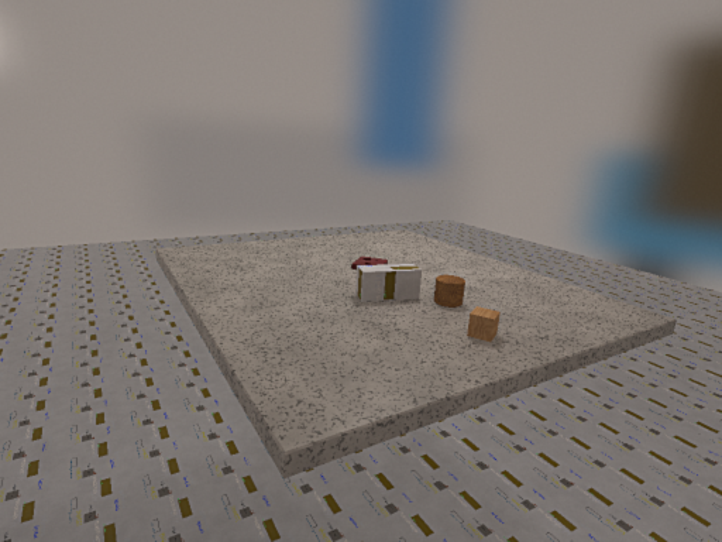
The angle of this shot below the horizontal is 17 degrees.
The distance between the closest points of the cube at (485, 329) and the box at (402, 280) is 138 mm.
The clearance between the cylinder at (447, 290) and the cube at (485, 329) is 84 mm.
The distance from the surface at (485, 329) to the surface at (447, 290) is 133 mm.
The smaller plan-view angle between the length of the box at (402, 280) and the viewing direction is 73 degrees.
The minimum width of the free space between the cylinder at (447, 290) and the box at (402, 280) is 26 mm.
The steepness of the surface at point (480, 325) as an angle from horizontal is 89 degrees.
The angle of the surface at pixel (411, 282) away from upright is 0 degrees.
